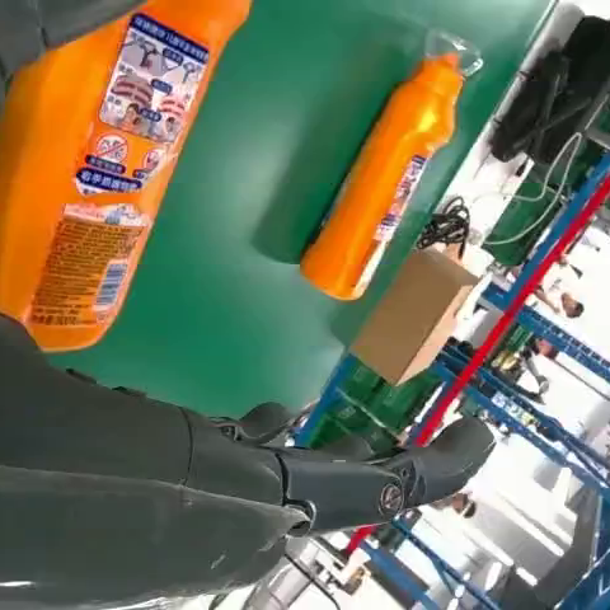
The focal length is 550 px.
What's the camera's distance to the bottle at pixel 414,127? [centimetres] It's roughly 55.3 centimetres from the lens.
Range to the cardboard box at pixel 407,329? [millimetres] 989 millimetres, roughly.
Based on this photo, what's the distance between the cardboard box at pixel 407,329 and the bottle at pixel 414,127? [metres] I'd say 0.489 metres.
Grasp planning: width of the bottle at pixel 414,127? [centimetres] Close to 6.9 centimetres.
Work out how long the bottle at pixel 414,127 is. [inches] About 11.4 inches.
